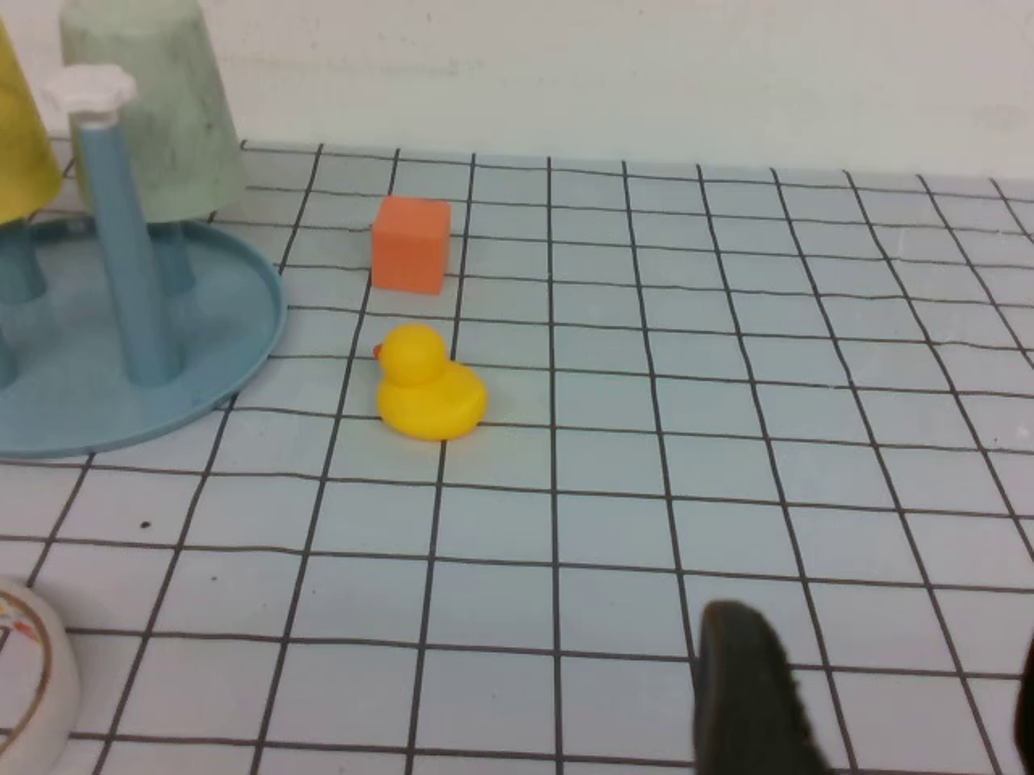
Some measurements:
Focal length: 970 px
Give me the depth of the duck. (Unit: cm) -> 43.6
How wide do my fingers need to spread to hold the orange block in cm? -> 3.8
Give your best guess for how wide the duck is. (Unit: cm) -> 5.4
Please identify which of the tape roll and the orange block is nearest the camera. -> tape roll
